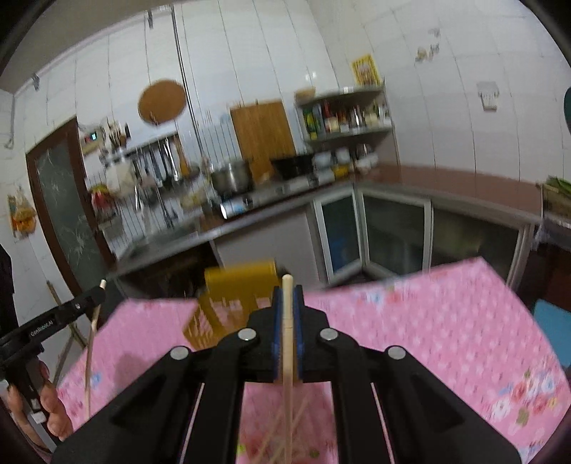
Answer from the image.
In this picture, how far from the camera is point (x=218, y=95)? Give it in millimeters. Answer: Estimated at 1338 millimeters.
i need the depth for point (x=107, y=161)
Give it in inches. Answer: 41.5 inches.
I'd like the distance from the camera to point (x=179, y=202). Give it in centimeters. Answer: I'd say 140.3 centimeters.
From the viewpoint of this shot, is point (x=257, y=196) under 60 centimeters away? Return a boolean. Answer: false
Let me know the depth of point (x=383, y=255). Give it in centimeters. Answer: Approximately 133.3 centimeters.
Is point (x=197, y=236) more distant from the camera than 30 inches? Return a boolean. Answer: true
